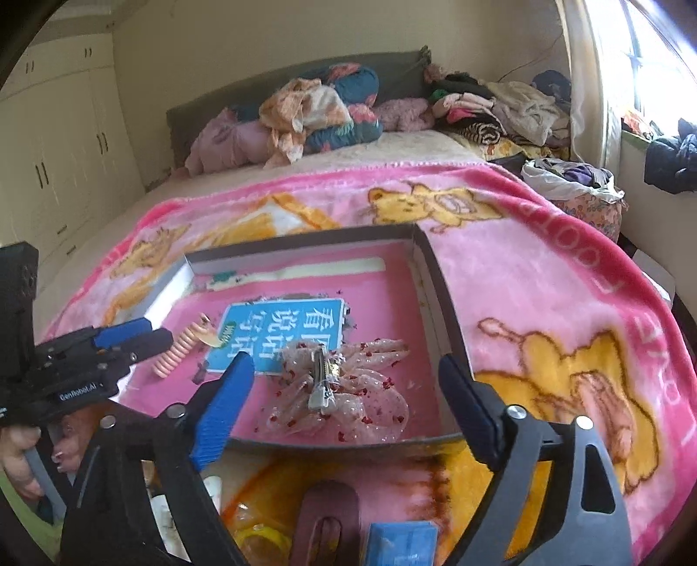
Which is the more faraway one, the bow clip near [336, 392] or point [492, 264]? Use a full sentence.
Between the bow clip near [336, 392] and point [492, 264], the object deeper in the scene is point [492, 264].
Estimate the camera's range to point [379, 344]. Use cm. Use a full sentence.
Point [379, 344] is at a depth of 17.3cm.
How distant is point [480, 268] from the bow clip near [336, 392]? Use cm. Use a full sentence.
Going straight from the bow clip near [336, 392] to point [480, 268] covers 20.2cm.
